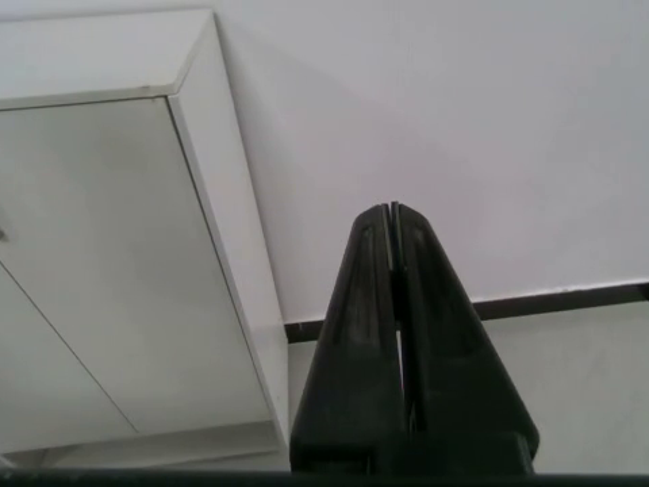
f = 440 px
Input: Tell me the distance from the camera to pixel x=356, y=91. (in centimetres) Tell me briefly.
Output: By my estimate, pixel x=356, y=91 is 78.7 cm from the camera.
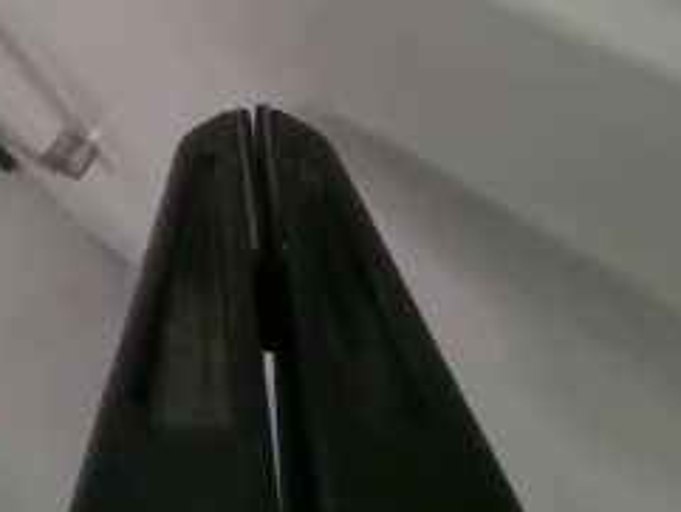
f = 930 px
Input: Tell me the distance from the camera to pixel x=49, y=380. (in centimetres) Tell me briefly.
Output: By my estimate, pixel x=49, y=380 is 97.8 cm from the camera.
